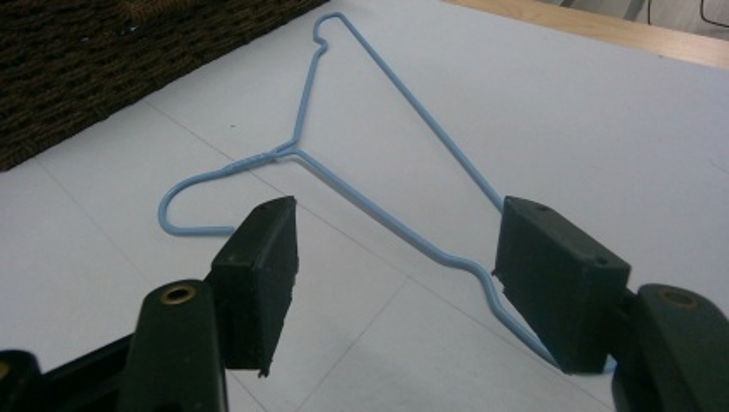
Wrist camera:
| the sheet near [387, 206] depth (from camera) | 23.1 cm. |
| range to the basket near [104, 59] | 29.2 cm. |
| farther target (the surface at [587, 258], the surface at [220, 114]) | The surface at [220, 114]. |
| depth of the surface at [332, 278] | 20.3 cm. |
| more distant of the surface at [410, 157] / the surface at [425, 296] | The surface at [410, 157]. |
| range to the surface at [104, 263] | 22.0 cm. |
